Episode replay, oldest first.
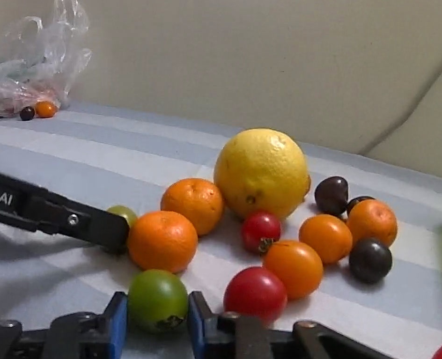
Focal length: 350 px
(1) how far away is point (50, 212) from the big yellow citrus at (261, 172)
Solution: 123 millimetres
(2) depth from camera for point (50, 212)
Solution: 144 millimetres
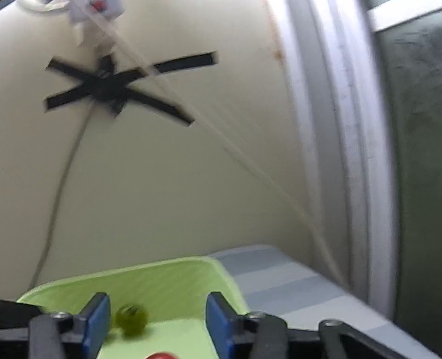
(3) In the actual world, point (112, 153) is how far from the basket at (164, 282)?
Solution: 211 millimetres
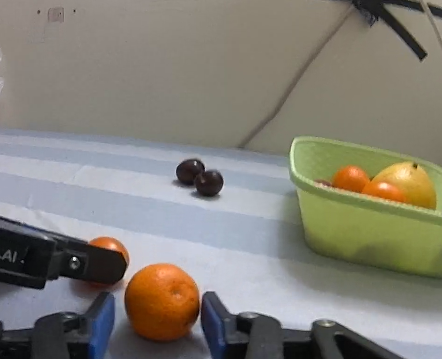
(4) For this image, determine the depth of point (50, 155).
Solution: 413 millimetres
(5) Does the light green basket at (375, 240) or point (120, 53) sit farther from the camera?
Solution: point (120, 53)
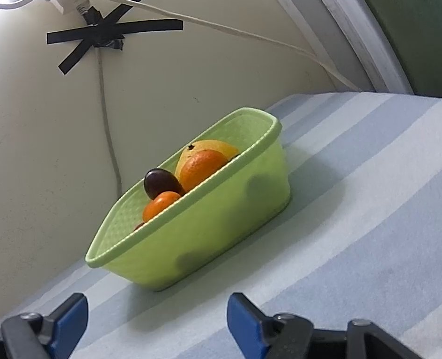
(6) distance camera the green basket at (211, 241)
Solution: 230 millimetres
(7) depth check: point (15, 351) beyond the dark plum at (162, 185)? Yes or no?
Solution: no
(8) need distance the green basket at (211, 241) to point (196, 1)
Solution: 402 millimetres
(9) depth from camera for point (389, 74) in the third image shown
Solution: 460 millimetres
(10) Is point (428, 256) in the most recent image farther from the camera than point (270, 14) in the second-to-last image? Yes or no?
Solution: no
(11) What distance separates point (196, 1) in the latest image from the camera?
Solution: 482 millimetres
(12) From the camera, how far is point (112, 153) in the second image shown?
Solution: 432 millimetres
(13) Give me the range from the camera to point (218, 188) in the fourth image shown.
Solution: 209 millimetres
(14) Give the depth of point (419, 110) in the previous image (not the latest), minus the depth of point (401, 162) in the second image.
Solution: 148 millimetres
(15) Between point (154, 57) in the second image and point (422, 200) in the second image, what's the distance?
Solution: 358 millimetres
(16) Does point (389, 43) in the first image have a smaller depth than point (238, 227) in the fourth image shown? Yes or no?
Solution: no
